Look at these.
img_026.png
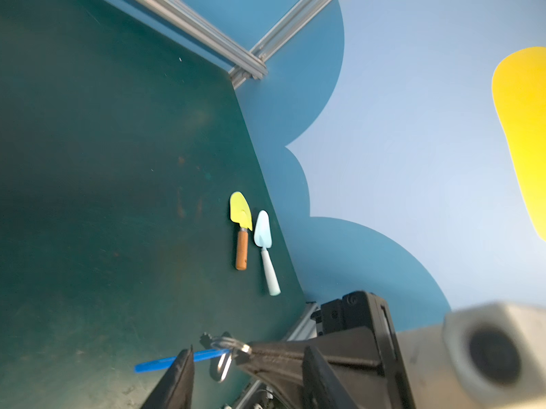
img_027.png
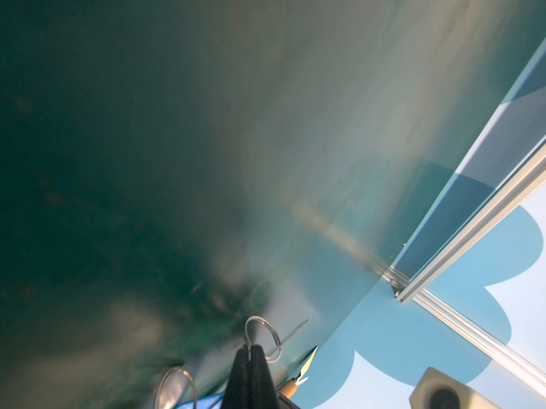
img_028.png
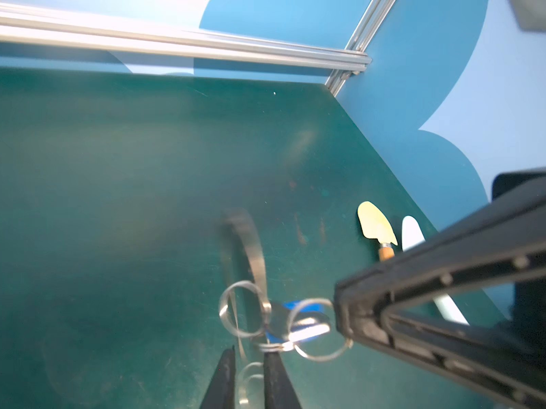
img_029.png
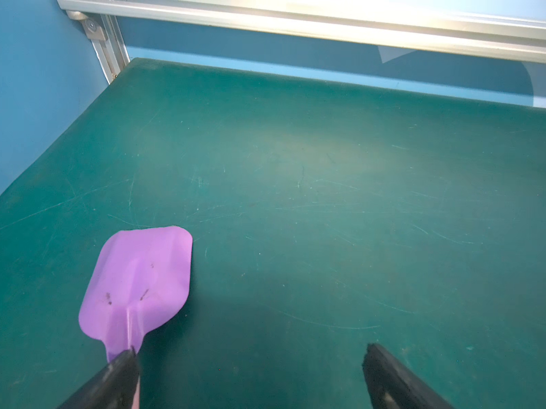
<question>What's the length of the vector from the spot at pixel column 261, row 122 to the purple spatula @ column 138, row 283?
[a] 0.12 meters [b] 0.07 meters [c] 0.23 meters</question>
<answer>c</answer>
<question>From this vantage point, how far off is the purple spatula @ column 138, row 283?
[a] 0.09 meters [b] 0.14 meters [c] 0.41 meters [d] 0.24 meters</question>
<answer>b</answer>
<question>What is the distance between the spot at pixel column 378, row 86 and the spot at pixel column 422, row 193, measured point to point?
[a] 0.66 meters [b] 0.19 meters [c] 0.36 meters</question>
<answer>b</answer>
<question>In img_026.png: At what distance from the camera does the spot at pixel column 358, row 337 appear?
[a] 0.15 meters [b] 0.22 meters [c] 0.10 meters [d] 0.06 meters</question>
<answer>a</answer>
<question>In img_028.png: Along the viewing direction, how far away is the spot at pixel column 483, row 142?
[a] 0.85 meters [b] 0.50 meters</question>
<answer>b</answer>
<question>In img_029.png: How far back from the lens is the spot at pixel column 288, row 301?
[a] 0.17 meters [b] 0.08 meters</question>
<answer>a</answer>
